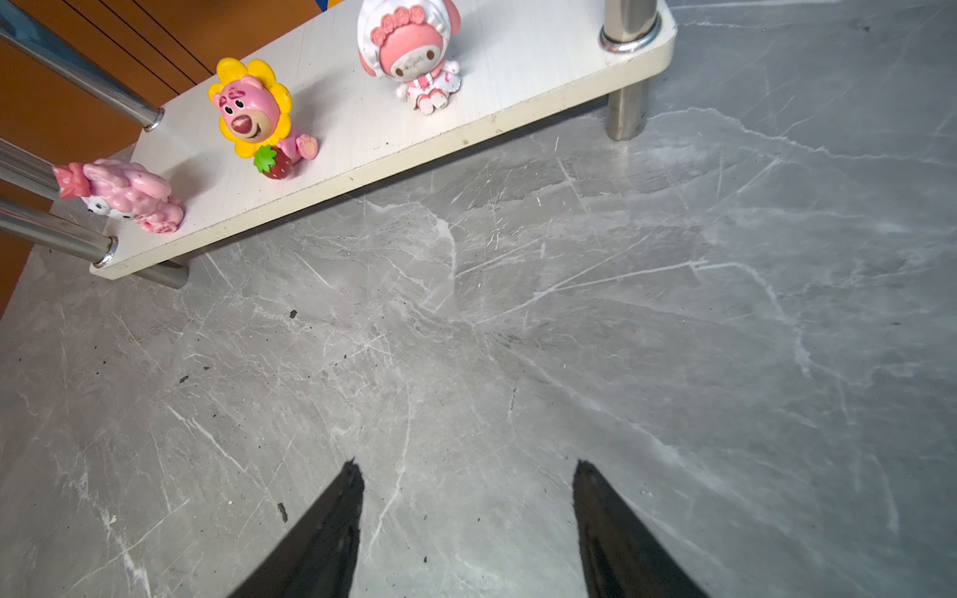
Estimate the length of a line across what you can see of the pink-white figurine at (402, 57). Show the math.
Actual span ≈ 4.6 cm
Edge pixels: (360, 57), (444, 57)
Apparent span = 444 − 360 = 84 px
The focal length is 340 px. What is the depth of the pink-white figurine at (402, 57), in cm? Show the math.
Distance = focal length × actual span / apparent span = 340 × 4.6 / 84 = 18.6 cm
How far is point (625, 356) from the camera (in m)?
0.191
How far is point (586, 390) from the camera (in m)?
0.192
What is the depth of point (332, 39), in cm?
29.6
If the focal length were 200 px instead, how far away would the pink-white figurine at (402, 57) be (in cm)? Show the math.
Distance = focal length × actual span / apparent span = 200 × 4.6 / 84 = 11.0 cm
